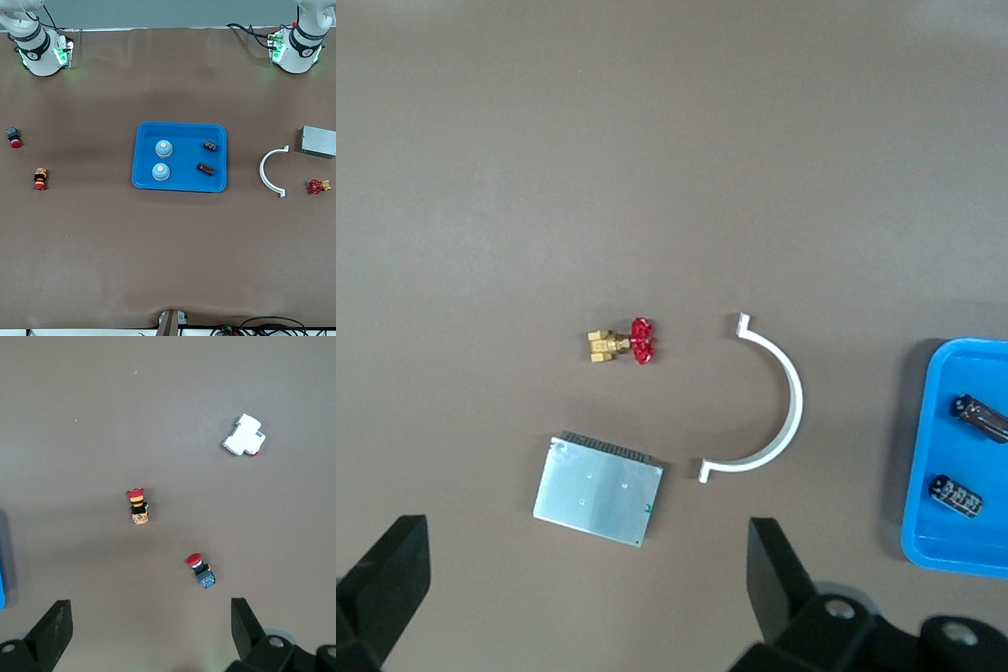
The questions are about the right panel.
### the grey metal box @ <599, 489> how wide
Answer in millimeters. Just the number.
132

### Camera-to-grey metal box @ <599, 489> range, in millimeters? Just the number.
616

